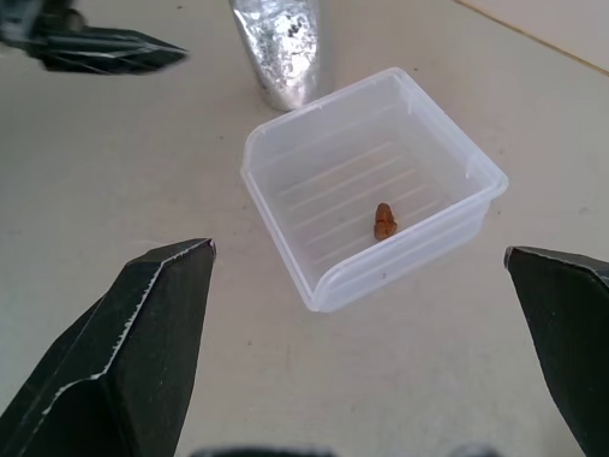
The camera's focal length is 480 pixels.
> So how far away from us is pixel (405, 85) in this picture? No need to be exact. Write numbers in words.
Twenty-seven centimetres.
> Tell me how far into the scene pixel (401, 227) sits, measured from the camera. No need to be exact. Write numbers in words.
Twenty-six centimetres.
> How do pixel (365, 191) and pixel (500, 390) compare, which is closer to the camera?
Pixel (500, 390).
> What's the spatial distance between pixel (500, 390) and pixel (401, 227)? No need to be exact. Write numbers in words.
Ten centimetres.
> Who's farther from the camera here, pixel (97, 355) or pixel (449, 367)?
Pixel (449, 367).
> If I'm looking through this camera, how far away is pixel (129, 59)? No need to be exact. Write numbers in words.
Twenty-four centimetres.
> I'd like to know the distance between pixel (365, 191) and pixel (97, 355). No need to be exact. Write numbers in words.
Twenty-three centimetres.
